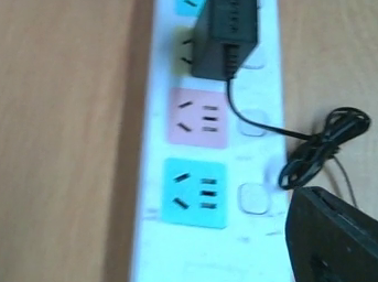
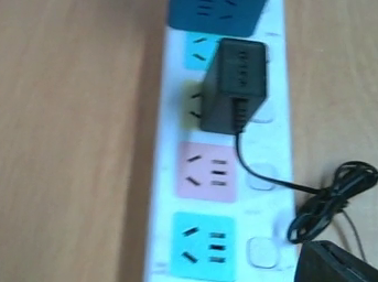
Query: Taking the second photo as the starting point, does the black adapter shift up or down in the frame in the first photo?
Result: up
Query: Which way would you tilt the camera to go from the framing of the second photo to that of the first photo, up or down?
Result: down
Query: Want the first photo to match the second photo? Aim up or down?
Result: up
